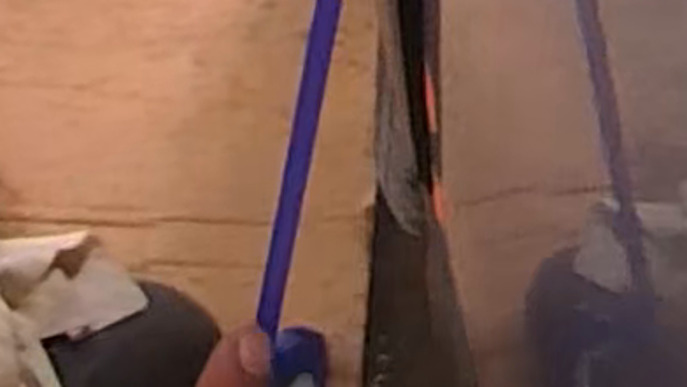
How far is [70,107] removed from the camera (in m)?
0.951

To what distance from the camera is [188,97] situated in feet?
3.128

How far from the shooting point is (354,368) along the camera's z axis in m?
0.838

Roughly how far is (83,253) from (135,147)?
220 mm

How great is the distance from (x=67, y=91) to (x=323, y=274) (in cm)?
28.1

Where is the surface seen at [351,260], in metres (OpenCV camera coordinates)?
(0.006, 0.050, 0.861)

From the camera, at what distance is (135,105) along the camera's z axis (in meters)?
0.952

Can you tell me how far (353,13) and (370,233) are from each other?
0.686ft

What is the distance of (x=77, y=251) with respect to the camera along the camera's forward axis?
28.40 inches

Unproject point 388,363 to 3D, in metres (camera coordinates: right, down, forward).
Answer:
(0.032, 0.124, 0.837)

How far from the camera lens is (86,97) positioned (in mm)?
955

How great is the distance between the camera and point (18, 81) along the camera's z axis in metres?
0.960

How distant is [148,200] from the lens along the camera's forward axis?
2.986 ft

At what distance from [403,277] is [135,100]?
0.892 feet

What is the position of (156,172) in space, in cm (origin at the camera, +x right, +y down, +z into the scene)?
(-14.9, -1.7, 92.3)

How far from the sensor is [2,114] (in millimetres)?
945

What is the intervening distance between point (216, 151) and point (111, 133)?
89 millimetres
